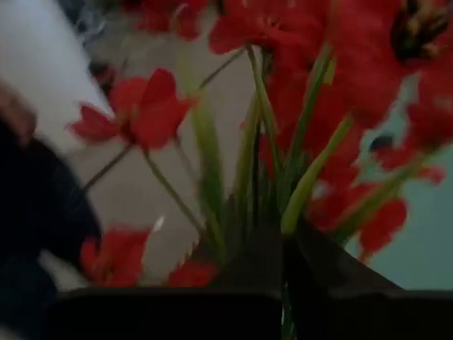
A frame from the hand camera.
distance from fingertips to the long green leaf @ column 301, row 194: 1.3 cm
